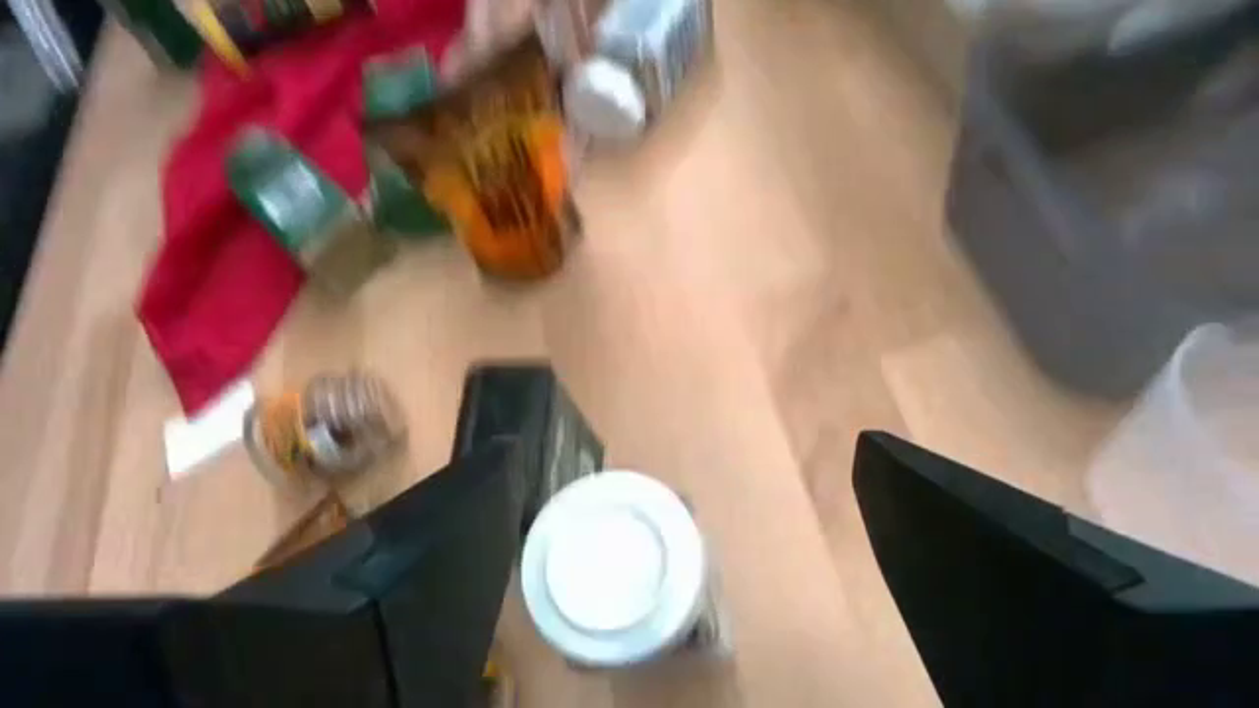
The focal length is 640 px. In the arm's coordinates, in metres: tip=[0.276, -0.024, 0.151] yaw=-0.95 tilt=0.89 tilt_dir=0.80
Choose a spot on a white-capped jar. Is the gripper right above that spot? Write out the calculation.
White-capped jar: at (604, 557)
Going straight down, the gripper lands at: (744, 600)
Error right in the image ≈ -0.027 m
Error up in the image ≈ -0.005 m (measured parallel to the ground, though from here the point appears above the landing spot)
Image right, in the arm's axes = (cos(yaw), sin(yaw)) = (cos(-0.95), sin(-0.95)) = (0.582, -0.813)
Image up, in the arm's axes = (-sin(yaw), cos(yaw)) = (0.813, 0.582)
Move = error right × image right + error up × image up = -0.027 × (0.582, -0.813) + (-0.005) × (0.813, 0.582) = (-0.020, 0.019) m
New position = tip + move = (0.276, -0.024) + (-0.020, 0.019) = (0.256, -0.005) m
Length of the move = √((-0.020)² + 0.019²) = 0.028 m
Lined up (within 0.02 m)? 0.028 ≥ 0.02, so no
